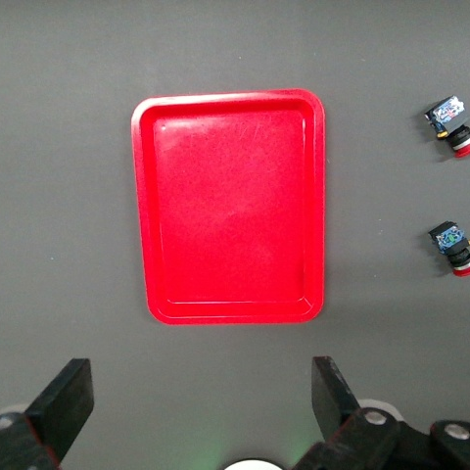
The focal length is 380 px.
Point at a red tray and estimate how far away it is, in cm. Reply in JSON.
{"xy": [229, 205], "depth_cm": 56.5}
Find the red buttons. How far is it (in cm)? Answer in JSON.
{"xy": [453, 126], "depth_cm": 50.2}
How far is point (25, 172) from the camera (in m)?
0.577
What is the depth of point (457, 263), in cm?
54.3
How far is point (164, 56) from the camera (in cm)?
53.0
